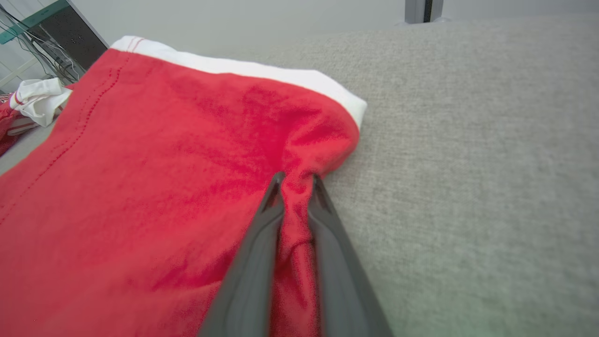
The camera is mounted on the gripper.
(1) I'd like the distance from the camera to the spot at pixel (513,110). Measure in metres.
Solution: From where the picture was taken, the spot at pixel (513,110) is about 0.105 metres away.
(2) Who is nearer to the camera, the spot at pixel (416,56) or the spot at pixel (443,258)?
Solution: Checking the spot at pixel (416,56) against the spot at pixel (443,258), the one with less depth is the spot at pixel (443,258).
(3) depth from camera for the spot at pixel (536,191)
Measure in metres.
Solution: In this image, the depth of the spot at pixel (536,191) is roughly 0.080 metres.
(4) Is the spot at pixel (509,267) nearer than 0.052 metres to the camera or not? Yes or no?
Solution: no
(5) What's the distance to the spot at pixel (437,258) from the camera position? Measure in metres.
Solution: The picture puts the spot at pixel (437,258) at a depth of 0.076 metres.
